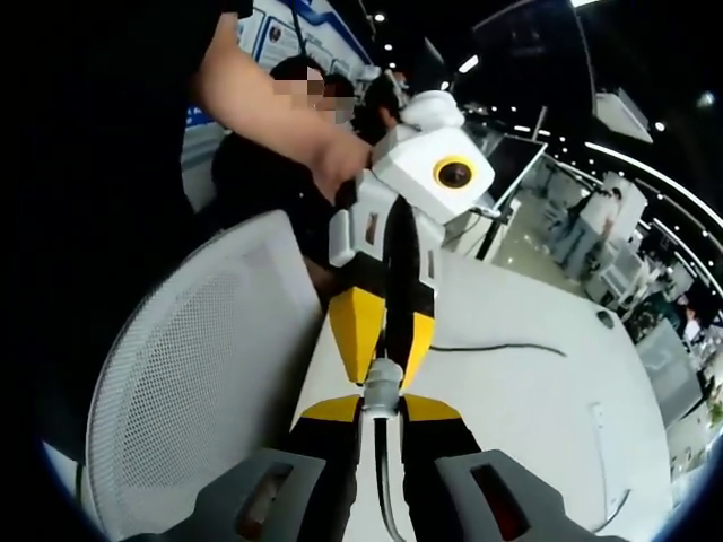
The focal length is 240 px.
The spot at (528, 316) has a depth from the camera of 0.488 metres.
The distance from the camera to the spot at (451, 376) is 0.330 metres.
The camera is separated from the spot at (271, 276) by 0.300 metres.
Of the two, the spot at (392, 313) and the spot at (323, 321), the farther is the spot at (323, 321).
